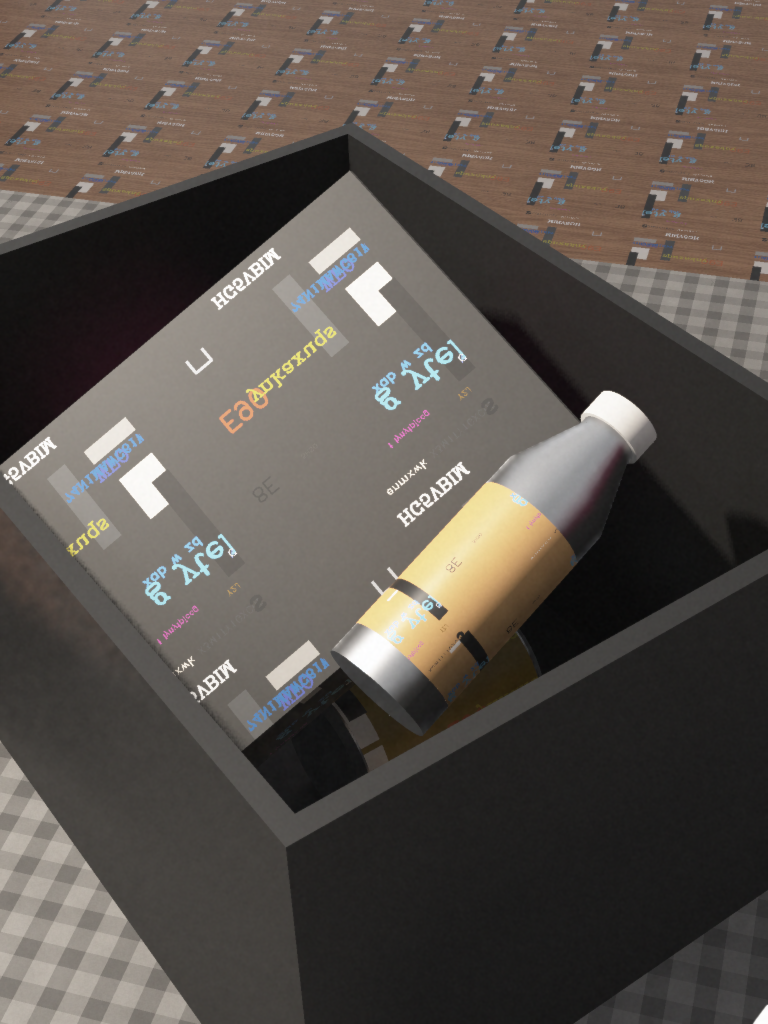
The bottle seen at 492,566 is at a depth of sixty-three centimetres.
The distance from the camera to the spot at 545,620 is eighty-nine centimetres.
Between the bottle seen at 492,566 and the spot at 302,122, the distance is two hundred thirty-three centimetres.
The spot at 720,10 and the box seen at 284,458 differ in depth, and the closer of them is the box seen at 284,458.
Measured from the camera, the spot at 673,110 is two hundred eighty-four centimetres away.
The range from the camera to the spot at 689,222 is two hundred fifty-three centimetres.
